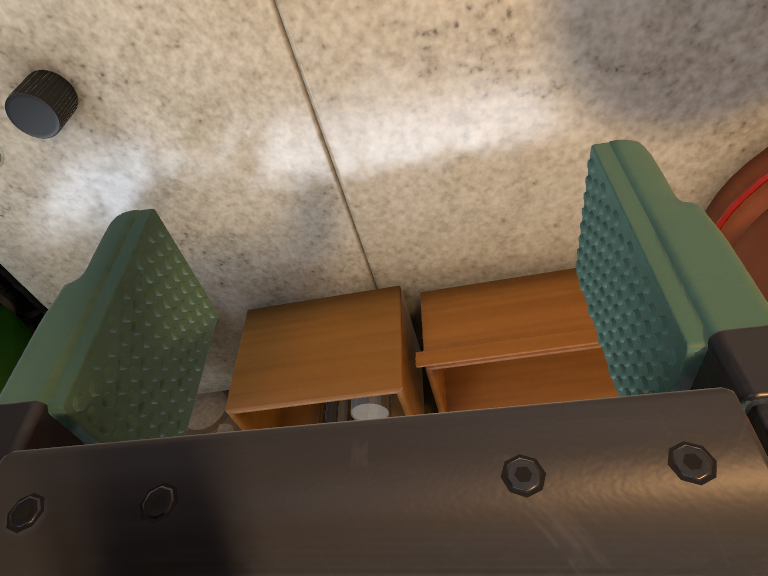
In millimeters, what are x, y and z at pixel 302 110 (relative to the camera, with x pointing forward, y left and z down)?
(419, 63, -136)

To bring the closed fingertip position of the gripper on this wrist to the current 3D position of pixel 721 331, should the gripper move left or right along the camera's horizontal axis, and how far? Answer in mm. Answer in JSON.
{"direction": "right", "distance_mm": 48}

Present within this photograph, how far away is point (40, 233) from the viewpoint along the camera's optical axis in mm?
511

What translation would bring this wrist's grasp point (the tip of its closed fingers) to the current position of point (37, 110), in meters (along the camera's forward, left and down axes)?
(0.251, 0.241, -0.113)

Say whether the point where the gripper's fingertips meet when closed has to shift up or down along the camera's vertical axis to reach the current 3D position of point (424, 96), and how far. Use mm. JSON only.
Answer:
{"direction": "up", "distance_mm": 133}

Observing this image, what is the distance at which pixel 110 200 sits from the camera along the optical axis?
483mm

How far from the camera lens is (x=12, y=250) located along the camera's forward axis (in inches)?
20.76

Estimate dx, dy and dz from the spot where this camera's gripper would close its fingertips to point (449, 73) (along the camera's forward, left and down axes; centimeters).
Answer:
(26.7, -4.9, -14.5)

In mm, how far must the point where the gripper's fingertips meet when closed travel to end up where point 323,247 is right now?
398

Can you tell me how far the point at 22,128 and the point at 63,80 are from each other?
46mm

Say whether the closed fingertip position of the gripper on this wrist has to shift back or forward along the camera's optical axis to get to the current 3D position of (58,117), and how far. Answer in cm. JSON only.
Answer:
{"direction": "forward", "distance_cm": 25.5}

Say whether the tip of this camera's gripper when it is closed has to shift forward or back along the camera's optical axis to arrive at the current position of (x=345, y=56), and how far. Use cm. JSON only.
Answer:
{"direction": "forward", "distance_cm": 25.8}

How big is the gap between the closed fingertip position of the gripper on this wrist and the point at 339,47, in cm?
30.0

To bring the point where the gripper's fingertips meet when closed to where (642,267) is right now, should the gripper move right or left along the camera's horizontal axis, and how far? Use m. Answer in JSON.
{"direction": "right", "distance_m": 0.044}

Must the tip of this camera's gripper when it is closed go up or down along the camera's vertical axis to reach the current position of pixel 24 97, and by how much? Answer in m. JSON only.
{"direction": "up", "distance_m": 0.119}

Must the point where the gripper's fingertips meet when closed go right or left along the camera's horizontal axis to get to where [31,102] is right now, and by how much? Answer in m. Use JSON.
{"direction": "left", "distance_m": 0.242}

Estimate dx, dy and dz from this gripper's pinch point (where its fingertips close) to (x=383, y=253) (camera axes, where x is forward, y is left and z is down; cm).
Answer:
(39.9, -0.1, -2.2)

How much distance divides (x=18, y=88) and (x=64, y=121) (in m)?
0.033

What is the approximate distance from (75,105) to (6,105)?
0.045 metres

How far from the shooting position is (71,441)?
9.3 centimetres
